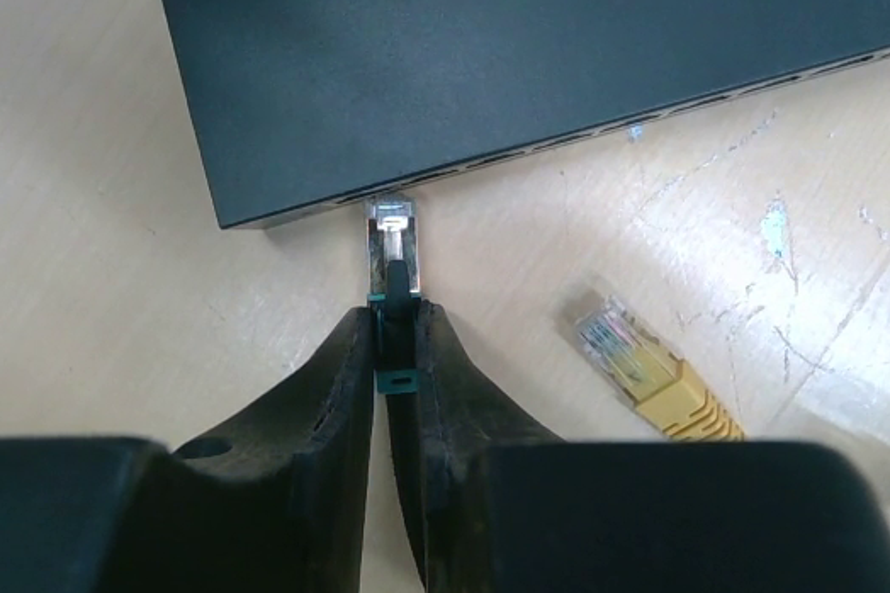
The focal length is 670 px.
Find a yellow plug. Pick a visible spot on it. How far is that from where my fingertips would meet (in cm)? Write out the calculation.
Where the fingertips would meet: at (397, 323), depth ~ 14.9 cm
Yellow plug: at (664, 388), depth ~ 13.8 cm
Forward = object depth - fingertip depth = 13.8 - 14.9 = -1.1 cm
Right of the fingertips ~ 5.6 cm
Down from the fingertips ~ 1.2 cm
Total distance = sqrt(forward**2 + right**2 + down**2) = sqrt((-1.1)**2 + 5.6**2 + 1.2**2) = 5.8 cm
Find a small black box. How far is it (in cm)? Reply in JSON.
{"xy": [408, 2], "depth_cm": 12.9}
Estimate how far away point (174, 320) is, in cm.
16.0
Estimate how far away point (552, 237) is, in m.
0.15
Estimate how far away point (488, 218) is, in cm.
15.2
